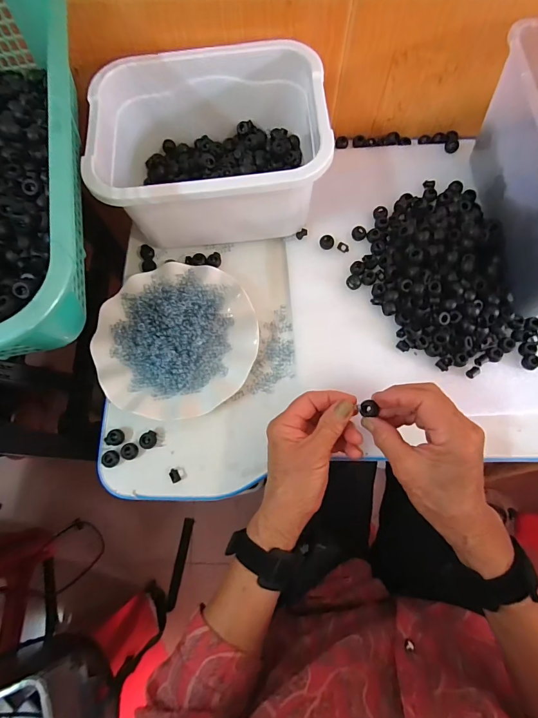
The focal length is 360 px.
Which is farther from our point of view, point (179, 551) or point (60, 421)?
point (179, 551)

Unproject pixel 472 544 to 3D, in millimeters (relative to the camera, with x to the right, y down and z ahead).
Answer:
(160, 145, 285)

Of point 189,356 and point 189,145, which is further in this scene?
point 189,145

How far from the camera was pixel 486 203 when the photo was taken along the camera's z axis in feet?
1.522

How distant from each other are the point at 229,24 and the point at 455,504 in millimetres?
526

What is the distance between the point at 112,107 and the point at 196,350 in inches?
11.21

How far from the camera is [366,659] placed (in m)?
0.323

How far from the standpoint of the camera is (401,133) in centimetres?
51.9

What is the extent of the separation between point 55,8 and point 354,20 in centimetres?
29.3

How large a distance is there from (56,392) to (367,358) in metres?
0.452

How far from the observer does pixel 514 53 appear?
1.213 ft

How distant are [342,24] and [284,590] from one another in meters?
0.584

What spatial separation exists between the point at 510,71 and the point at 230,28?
0.301 m

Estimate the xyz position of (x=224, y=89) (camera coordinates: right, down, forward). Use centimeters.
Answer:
(-5.3, -32.1, 43.5)

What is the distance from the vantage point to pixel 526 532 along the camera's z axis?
90.1cm

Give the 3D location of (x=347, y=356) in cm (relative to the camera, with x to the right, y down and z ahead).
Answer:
(8.9, -0.3, 41.7)

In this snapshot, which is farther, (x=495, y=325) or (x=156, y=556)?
(x=156, y=556)

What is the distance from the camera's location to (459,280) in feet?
1.351

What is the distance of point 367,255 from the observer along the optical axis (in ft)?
1.441

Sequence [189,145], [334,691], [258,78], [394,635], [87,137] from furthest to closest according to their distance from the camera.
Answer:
[189,145] > [258,78] > [87,137] > [394,635] > [334,691]

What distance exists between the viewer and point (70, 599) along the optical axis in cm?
93.8

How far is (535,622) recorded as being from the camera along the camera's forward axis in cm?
28.1

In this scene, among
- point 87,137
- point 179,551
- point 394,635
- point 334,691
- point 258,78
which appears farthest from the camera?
point 179,551
